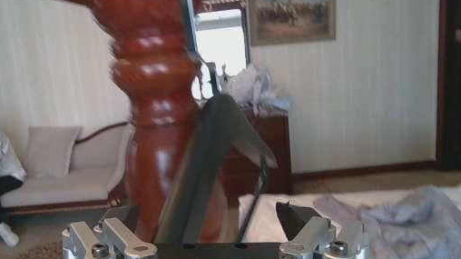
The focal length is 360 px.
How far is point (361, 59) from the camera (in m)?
3.44
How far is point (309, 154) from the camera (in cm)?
363.2
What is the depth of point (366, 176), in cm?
359.5
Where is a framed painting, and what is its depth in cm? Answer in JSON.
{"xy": [292, 9], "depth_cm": 336.3}
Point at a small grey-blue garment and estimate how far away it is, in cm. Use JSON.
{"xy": [421, 230], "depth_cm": 113.8}
